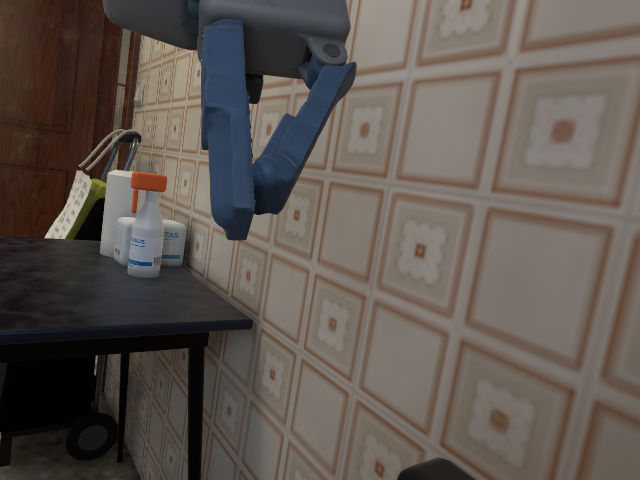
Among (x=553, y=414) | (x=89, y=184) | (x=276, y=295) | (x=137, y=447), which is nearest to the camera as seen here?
(x=553, y=414)

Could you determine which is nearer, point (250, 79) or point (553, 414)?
point (250, 79)

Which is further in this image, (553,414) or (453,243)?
(453,243)

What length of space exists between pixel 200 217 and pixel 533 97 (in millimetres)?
917

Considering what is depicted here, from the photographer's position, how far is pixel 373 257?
0.674 meters

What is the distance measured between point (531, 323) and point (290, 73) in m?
0.353

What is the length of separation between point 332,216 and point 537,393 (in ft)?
1.313

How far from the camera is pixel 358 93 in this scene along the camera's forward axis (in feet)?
2.370

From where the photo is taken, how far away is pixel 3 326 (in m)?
0.712

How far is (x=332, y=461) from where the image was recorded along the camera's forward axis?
0.724 meters

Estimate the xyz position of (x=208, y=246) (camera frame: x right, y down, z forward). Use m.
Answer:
(-0.278, 0.016, 1.173)

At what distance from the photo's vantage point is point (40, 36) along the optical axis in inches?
93.23

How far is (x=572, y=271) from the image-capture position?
1.461ft

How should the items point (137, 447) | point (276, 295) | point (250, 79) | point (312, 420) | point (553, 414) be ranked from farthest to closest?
point (137, 447), point (276, 295), point (312, 420), point (553, 414), point (250, 79)

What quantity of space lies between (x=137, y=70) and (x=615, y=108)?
1823mm

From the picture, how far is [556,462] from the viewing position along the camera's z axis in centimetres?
44.8

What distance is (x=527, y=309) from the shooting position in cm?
48.0

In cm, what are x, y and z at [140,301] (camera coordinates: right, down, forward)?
(-35.6, 12.2, 93.3)

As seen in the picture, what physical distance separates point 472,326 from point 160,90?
4.625ft

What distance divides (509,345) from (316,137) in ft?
1.193

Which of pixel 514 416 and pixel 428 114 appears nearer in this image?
pixel 514 416

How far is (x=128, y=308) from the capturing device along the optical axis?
2.890 feet

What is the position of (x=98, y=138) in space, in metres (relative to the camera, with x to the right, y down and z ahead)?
(-1.264, -0.579, 2.684)
